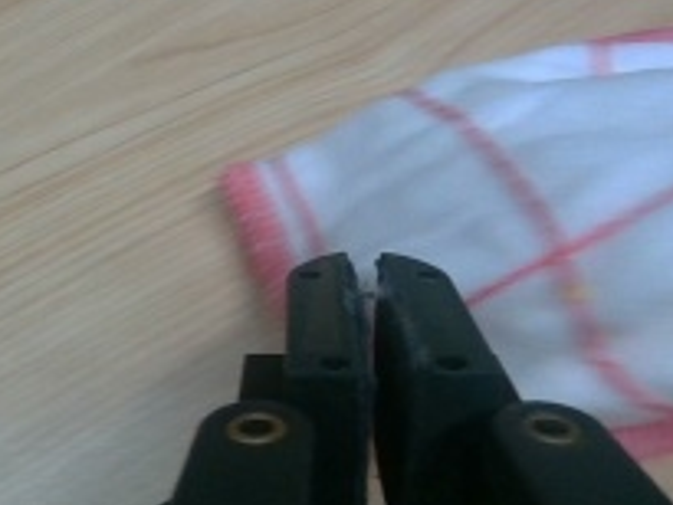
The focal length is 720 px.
Q: The spot at pixel (x=520, y=67) — depth?
A) 3.3in
B) 6.1in
C) 1.8in
A: B) 6.1in
Q: farther from camera: the spot at pixel (x=44, y=368) than the spot at pixel (x=310, y=323)?
A) No
B) Yes
A: B) Yes
Q: How far is the spot at pixel (x=146, y=280) from me, looking through this camera?
A) 11.9in
B) 2.8in
C) 5.7in
D) 1.3in
A: C) 5.7in
Q: Has the spot at pixel (x=608, y=260) got more than 6in of space between it and the camera?
A) Yes
B) No
A: B) No
